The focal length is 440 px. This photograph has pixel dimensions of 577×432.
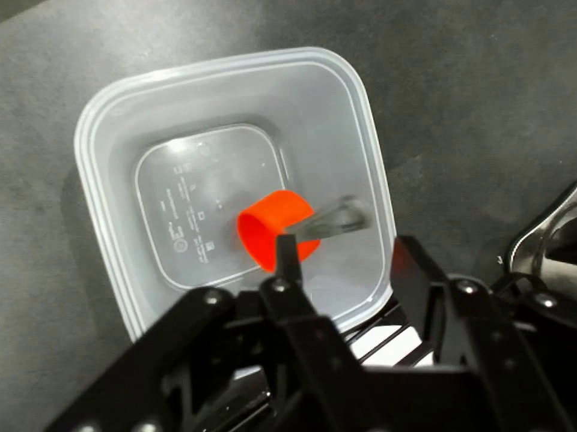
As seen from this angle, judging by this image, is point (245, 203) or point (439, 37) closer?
point (245, 203)

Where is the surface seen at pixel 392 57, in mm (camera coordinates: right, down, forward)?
(90, -138, 387)

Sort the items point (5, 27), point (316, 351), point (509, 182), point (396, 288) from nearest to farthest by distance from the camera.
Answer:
point (316, 351), point (396, 288), point (5, 27), point (509, 182)

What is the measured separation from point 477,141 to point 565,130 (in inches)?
4.86

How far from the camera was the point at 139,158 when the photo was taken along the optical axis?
0.996ft

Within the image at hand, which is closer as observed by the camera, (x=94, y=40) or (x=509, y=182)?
(x=94, y=40)

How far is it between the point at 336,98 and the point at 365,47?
130 millimetres

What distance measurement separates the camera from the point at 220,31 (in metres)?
0.325

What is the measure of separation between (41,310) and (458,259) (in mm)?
358

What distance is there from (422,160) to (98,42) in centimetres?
28.3

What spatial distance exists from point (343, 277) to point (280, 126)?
0.389 feet

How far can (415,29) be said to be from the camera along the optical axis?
0.395 meters

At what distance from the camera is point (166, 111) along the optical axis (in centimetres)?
27.2

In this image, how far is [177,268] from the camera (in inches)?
12.54

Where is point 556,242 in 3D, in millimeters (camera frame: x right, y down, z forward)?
(261, 25, 442)

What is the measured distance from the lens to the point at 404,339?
0.336m

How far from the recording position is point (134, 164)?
0.992 ft

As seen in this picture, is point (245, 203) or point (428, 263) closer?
point (428, 263)

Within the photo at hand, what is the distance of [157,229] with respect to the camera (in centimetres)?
31.1

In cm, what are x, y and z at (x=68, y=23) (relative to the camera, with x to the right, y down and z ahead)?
(-14.4, -12.7, 28.4)

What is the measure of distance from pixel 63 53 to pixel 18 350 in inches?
7.87

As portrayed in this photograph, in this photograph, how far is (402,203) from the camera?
401 mm

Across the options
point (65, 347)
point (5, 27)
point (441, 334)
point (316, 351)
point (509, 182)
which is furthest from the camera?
point (509, 182)
